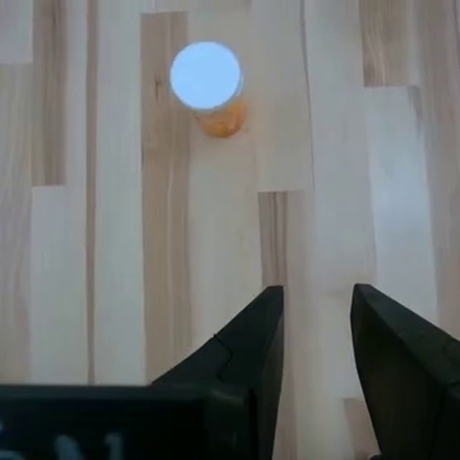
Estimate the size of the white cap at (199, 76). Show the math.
Actual size ≈ 4.5 cm
Edges: (170, 76), (242, 76)
Size in pixels = 242 - 170 = 72 px
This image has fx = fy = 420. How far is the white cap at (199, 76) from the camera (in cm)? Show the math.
Depth = focal length · actual size / size in pixels = 420 · 4.5 / 72 = 26.2 cm
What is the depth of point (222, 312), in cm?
31.4
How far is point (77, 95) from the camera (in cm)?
33.2
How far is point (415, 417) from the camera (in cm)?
6.7
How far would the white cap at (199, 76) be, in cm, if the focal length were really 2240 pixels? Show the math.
Depth = focal length · actual size / size in pixels = 2240 · 4.5 / 72 = 140.0 cm
